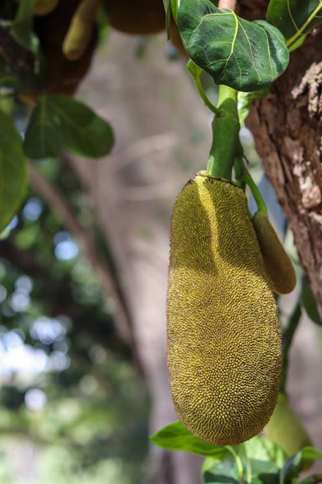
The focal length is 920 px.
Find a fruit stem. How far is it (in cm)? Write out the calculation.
Position in the image: (225, 135)
Edges: (220, 177), (229, 87)
Apparent size = sqrt((229 - 220)**2 + (177 - 87)**2) = 90 px
True size ~ 10.1 cm
Distance from the camera = focal length * true size / apparent size = 920 * 10.1 / 90 = 103.2 cm
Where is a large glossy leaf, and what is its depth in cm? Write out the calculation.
Position in the image: (185, 441)
Edges: (155, 433), (226, 453)
Apparent size = sqrt((226 - 155)**2 + (453 - 433)**2) = 74 px
True size ~ 9.4 cm
Distance from the camera = focal length * true size / apparent size = 920 * 9.4 / 74 = 116.9 cm
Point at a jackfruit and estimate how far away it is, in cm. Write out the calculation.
Position in the image: (221, 316)
Edges: (207, 175), (230, 444)
Apparent size = sqrt((230 - 207)**2 + (444 - 175)**2) = 270 px
True size ~ 26.8 cm
Distance from the camera = focal length * true size / apparent size = 920 * 26.8 / 270 = 91.3 cm
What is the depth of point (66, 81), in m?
1.47
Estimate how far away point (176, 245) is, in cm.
96.6
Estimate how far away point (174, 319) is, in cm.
92.5
